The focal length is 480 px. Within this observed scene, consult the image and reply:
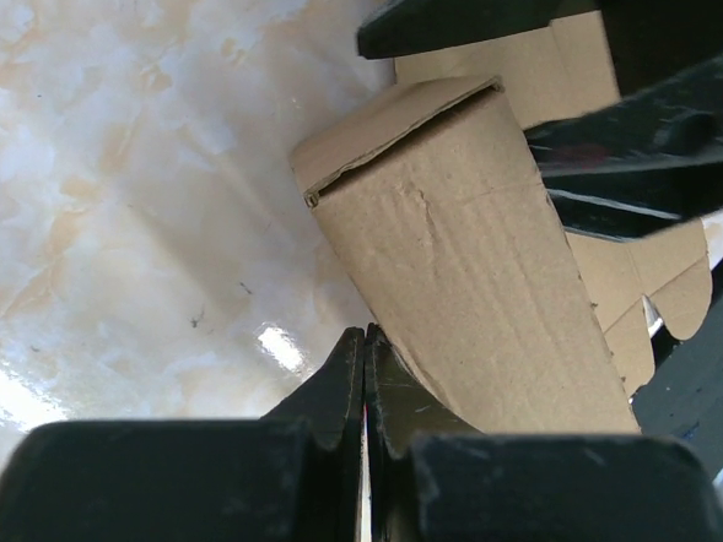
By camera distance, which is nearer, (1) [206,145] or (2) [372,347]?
(2) [372,347]

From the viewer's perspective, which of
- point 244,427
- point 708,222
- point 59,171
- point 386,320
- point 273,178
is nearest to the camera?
point 244,427

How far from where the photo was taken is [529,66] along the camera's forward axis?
0.225 m

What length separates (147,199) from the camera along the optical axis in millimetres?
173

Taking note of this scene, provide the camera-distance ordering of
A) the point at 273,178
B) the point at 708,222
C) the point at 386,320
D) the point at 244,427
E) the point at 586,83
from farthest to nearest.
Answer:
1. the point at 708,222
2. the point at 586,83
3. the point at 273,178
4. the point at 386,320
5. the point at 244,427

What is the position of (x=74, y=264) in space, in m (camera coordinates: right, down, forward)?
(-0.101, -0.002, 0.168)

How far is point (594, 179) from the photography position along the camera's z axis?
0.125 meters

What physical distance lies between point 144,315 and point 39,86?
3.31 inches

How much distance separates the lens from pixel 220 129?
0.179 metres

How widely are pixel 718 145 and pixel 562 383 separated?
7.2 cm

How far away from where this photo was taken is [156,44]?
0.166 meters

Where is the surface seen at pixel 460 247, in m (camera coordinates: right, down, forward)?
(0.024, -0.006, 0.115)

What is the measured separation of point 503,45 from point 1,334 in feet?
0.761

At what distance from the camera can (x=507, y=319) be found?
0.123 metres

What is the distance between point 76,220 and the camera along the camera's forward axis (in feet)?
0.545

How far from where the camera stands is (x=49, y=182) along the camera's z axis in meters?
0.161

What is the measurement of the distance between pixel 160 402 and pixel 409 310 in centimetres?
12.2

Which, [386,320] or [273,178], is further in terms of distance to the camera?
[273,178]

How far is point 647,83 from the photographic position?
0.139m

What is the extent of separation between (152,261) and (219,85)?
70mm

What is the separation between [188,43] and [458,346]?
5.51 inches

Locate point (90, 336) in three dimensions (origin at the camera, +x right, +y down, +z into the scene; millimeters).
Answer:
(-99, 24, 174)
